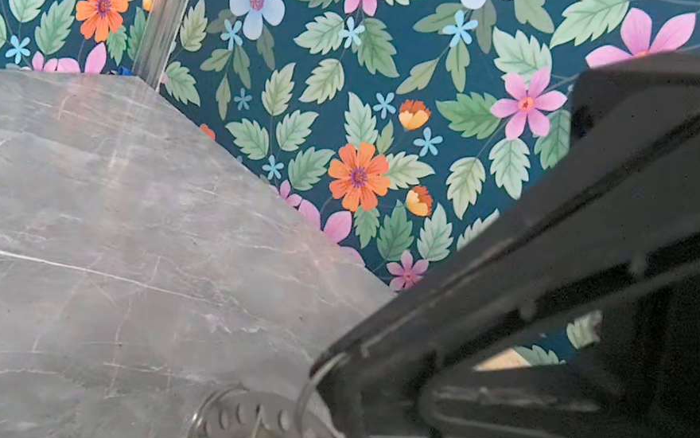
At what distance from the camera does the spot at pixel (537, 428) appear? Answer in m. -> Roughly 0.094 m.
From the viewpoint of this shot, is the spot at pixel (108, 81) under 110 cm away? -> Yes.
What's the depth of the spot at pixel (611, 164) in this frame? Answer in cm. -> Roughly 9.8 cm.
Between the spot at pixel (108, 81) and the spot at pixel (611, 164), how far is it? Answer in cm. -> Roughly 74.0 cm.
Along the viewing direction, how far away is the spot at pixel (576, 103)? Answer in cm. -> Roughly 13.8 cm.
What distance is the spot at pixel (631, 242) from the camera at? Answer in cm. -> Roughly 8.2 cm.
